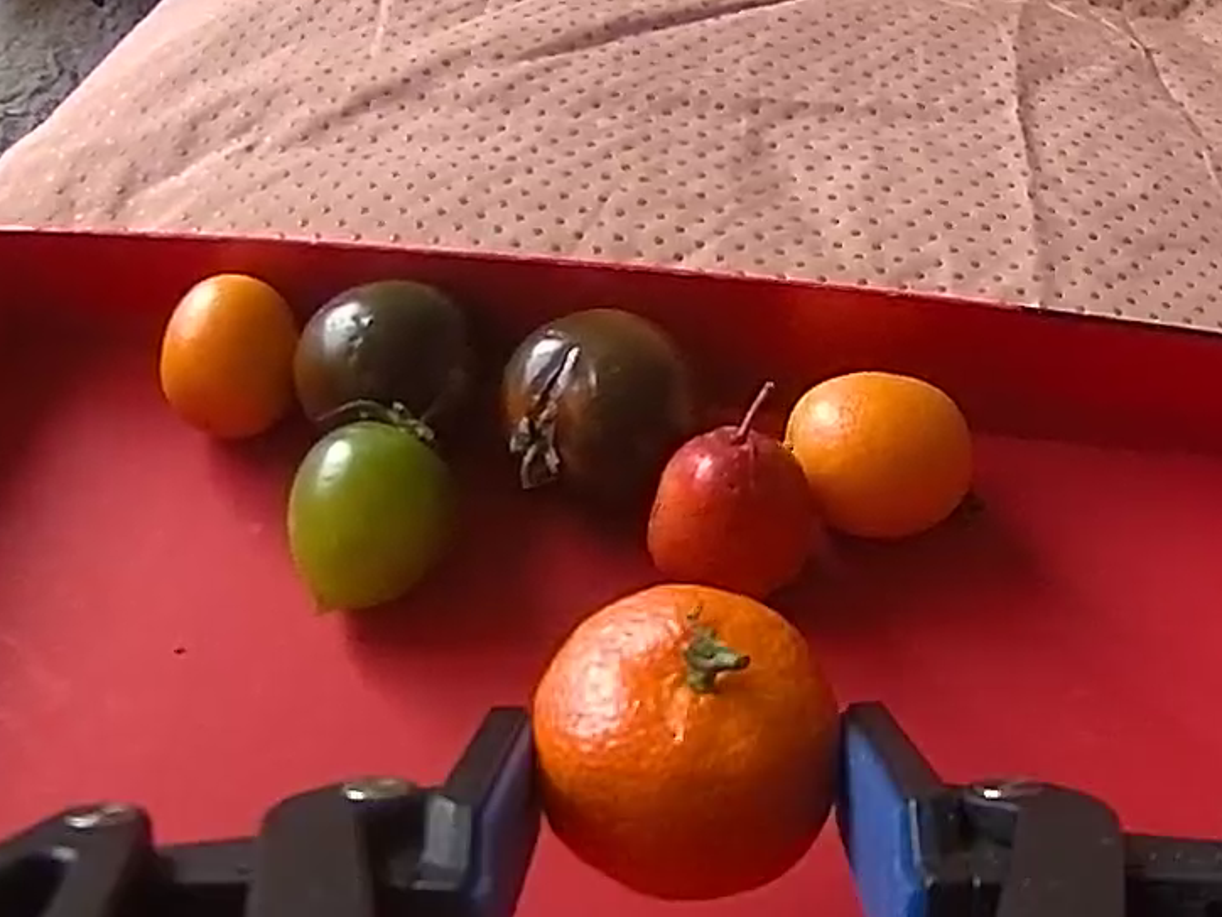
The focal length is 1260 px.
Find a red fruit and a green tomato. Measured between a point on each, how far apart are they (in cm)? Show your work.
Red fruit: pixel (729, 507), depth ≈ 21.7 cm
Green tomato: pixel (373, 492), depth ≈ 21.5 cm
Offset in the image plane ≈ 6.2 cm
Depth offset = 21.7 - 21.5 = 0.2 cm
Total distance = √(offset in the image plane² + depth offset²) = √(6.2² + 0.2²) = 6.2 cm
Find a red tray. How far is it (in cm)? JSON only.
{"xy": [1217, 575], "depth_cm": 24.3}
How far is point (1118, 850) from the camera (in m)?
0.089
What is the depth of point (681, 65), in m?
0.363
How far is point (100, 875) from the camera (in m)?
0.084
